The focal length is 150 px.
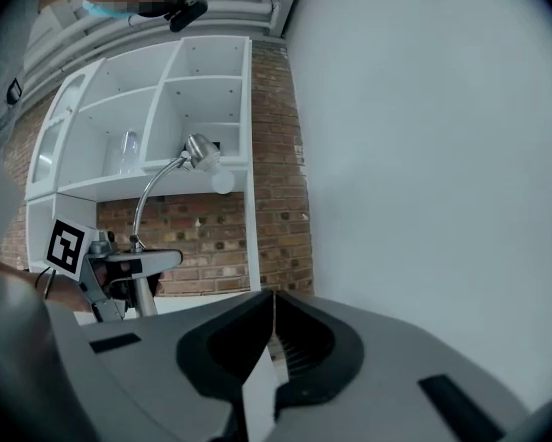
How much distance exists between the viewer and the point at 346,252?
0.499 meters

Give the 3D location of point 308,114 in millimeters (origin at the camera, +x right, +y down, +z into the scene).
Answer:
(162, -535, 655)

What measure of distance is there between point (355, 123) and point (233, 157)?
390 mm

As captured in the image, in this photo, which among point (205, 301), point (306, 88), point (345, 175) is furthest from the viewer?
point (306, 88)

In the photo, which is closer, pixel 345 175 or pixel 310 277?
pixel 345 175

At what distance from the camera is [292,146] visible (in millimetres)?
739

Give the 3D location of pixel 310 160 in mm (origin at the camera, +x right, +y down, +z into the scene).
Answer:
(167, -294, 692)

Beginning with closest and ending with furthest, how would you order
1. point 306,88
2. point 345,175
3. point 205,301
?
point 345,175 < point 205,301 < point 306,88

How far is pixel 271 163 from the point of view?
707mm

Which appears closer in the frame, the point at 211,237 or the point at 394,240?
the point at 394,240

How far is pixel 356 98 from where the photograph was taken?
1.191ft

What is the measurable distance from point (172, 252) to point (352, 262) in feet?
1.653

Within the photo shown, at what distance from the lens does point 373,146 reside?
1.146 feet

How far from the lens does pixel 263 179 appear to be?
0.695 m

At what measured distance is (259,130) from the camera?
2.293 feet

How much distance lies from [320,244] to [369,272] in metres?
0.279

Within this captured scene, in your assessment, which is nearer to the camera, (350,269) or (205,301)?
(350,269)

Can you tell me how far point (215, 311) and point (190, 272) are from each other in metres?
0.648

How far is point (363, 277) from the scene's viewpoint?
422 millimetres

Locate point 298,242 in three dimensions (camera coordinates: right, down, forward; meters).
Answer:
(0.109, 0.105, 0.722)

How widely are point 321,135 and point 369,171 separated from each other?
31.1 cm

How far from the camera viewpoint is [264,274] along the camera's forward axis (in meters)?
0.674

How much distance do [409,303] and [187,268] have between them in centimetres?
78.0
